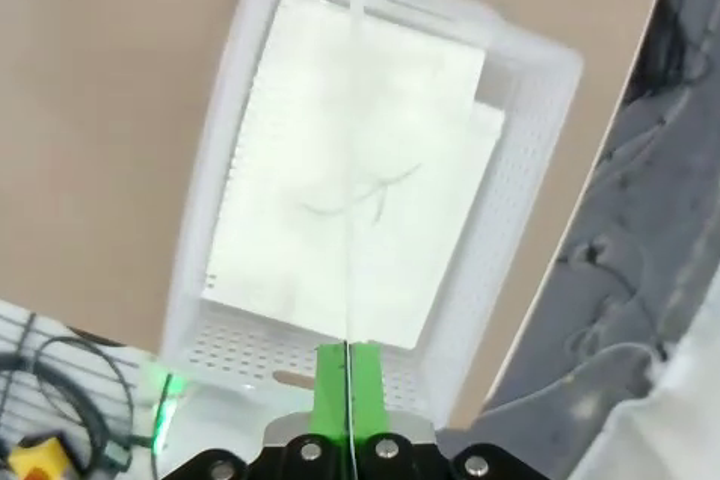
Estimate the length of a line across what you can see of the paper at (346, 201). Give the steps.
Actual span: about 24.3 cm
Edge pixels: (307, 328), (402, 25)
Span in pixels = sqrt((402 - 307)^2 + (328 - 25)^2) = 318 px
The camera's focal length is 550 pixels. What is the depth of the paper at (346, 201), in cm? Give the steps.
Depth = focal length * actual span / span in pixels = 550 * 24.3 / 318 = 42.0 cm
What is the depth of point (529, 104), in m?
0.37
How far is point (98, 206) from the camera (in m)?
0.38
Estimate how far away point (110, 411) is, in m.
0.60
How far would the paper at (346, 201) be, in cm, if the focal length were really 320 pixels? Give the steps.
Depth = focal length * actual span / span in pixels = 320 * 24.3 / 318 = 24.5 cm
